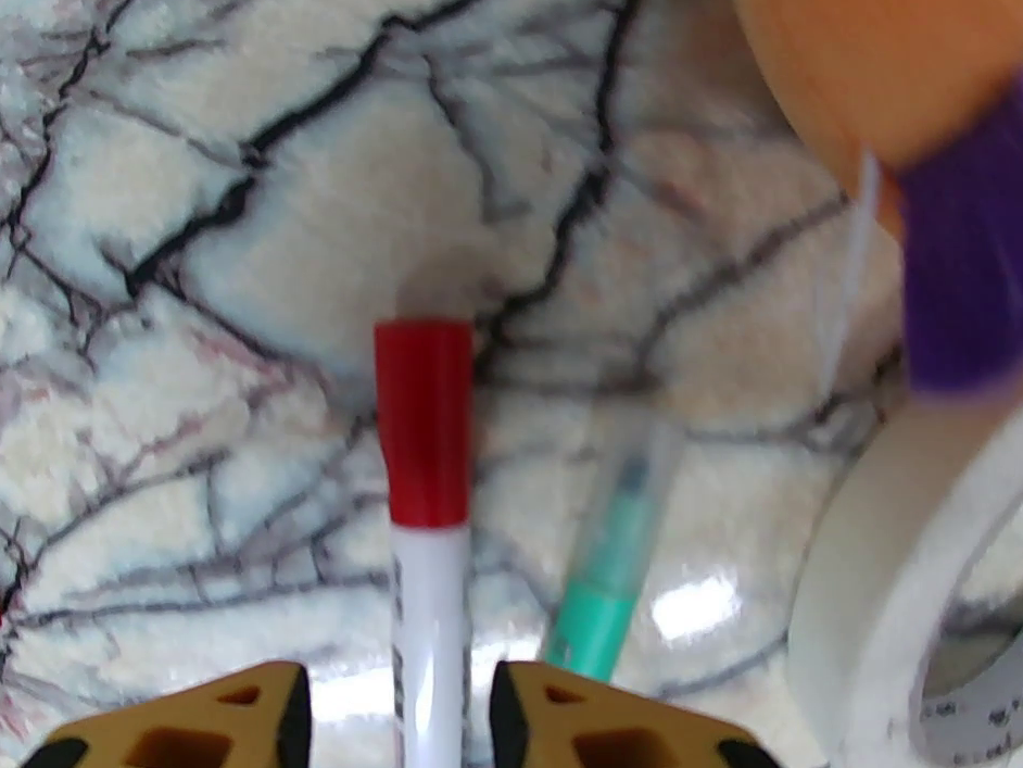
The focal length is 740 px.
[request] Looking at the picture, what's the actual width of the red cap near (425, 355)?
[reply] 1.7 centimetres.
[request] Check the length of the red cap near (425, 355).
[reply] 3.8 centimetres.
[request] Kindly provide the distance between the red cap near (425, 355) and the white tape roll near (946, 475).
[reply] 10.1 centimetres.
